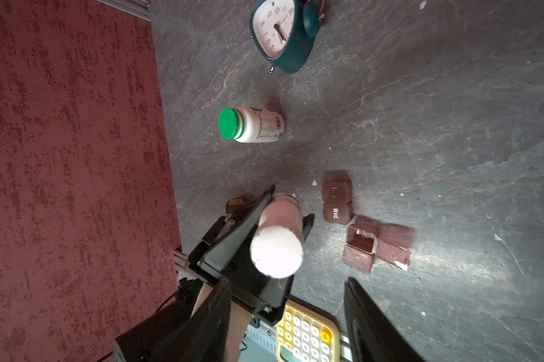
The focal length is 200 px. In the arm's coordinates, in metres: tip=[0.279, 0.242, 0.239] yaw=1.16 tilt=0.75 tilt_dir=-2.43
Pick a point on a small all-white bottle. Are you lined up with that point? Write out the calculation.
Small all-white bottle: at (277, 247)
Going straight down, the gripper lands at: (393, 193)
Gap right in the picture ≈ -0.018 m
Gap up in the picture ≈ 0.007 m, ignoring height (the point only appears below the landing spot because of the viewpoint)
Picture right, in the arm's axes = (cos(yaw), sin(yaw)) = (cos(1.16), sin(1.16)) = (0.399, 0.917)
Picture up, in the arm's axes = (-sin(yaw), cos(yaw)) = (-0.917, 0.399)
Move = gap right * picture right + gap up * picture up = -0.018 * (0.399, 0.917) + 0.007 * (-0.917, 0.399) = (-0.014, -0.014) m
Target = tip + move = (0.279, 0.242) + (-0.014, -0.014) = (0.265, 0.228) m
Length of the move = sqrt((-0.014)^2 + (-0.014)^2) = 0.01980 m
Lined up (within 0.02 m)? 0.01980 < 0.02, so yes
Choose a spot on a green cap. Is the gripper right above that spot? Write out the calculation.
Green cap: at (228, 124)
Going straight down, the gripper lands at: (393, 193)
Gap right in the picture ≈ -0.187 m
Gap up in the picture ≈ 0.084 m
Picture right, in the arm's axes = (cos(yaw), sin(yaw)) = (cos(1.16), sin(1.16)) = (0.399, 0.917)
Picture up, in the arm's axes = (-sin(yaw), cos(yaw)) = (-0.917, 0.399)
Move = gap right * picture right + gap up * picture up = -0.187 * (0.399, 0.917) + 0.084 * (-0.917, 0.399) = (-0.152, -0.138) m
Target = tip + move = (0.279, 0.242) + (-0.152, -0.138) = (0.127, 0.104) m
Length of the move = sqrt((-0.152)^2 + (-0.138)^2) = 0.205 m
Lined up (within 0.02 m)? 0.205 >= 0.02, so no
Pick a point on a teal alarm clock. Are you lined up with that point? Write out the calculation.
Teal alarm clock: at (284, 31)
Going straight down, the gripper lands at: (393, 193)
Gap right in the picture ≈ -0.139 m
Gap up in the picture ≈ 0.201 m
Picture right, in the arm's axes = (cos(yaw), sin(yaw)) = (cos(1.16), sin(1.16)) = (0.399, 0.917)
Picture up, in the arm's axes = (-sin(yaw), cos(yaw)) = (-0.917, 0.399)
Move = gap right * picture right + gap up * picture up = -0.139 * (0.399, 0.917) + 0.201 * (-0.917, 0.399) = (-0.240, -0.047) m
Target = tip + move = (0.279, 0.242) + (-0.240, -0.047) = (0.039, 0.195) m
Length of the move = sqrt((-0.240)^2 + (-0.047)^2) = 0.245 m
Lined up (within 0.02 m)? 0.245 >= 0.02, so no
